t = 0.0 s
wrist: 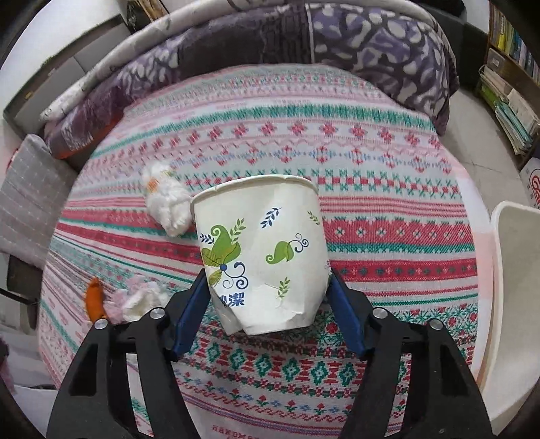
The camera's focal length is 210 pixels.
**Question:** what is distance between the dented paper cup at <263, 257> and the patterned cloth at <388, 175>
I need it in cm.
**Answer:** 12.0 cm

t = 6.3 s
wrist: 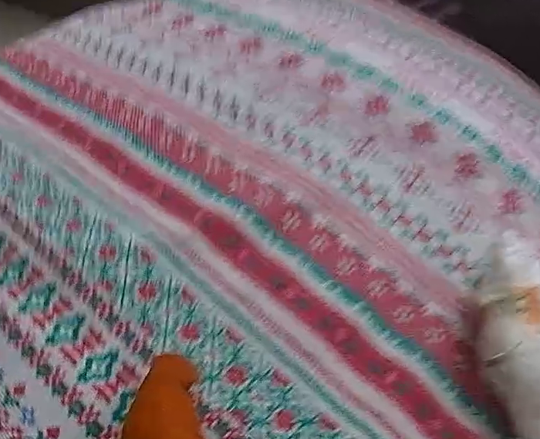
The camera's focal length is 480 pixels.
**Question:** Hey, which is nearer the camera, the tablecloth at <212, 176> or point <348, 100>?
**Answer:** the tablecloth at <212, 176>

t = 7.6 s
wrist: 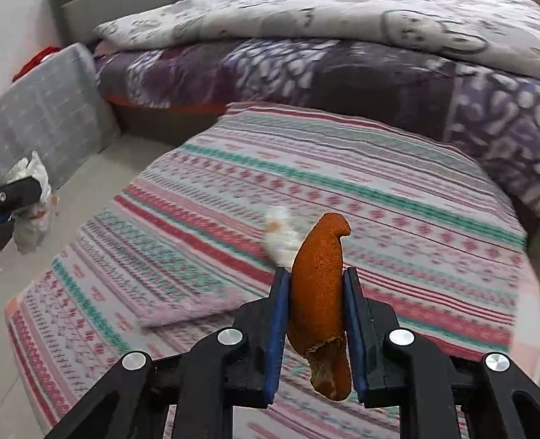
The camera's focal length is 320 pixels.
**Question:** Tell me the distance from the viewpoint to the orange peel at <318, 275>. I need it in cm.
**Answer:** 12.1 cm

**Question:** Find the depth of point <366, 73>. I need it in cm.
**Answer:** 48.1 cm

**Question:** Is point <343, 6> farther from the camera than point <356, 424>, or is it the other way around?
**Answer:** point <343, 6>

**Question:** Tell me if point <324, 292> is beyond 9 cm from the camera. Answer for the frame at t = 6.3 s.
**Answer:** yes

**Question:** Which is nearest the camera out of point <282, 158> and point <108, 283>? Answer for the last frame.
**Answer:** point <108, 283>

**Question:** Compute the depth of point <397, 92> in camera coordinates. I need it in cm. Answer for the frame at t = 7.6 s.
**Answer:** 45.7 cm

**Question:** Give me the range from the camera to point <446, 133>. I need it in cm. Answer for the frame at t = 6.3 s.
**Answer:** 24.9 cm

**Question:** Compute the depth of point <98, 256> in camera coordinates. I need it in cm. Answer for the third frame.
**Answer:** 41.9 cm

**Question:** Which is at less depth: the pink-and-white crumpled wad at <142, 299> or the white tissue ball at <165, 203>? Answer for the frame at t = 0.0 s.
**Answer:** the pink-and-white crumpled wad

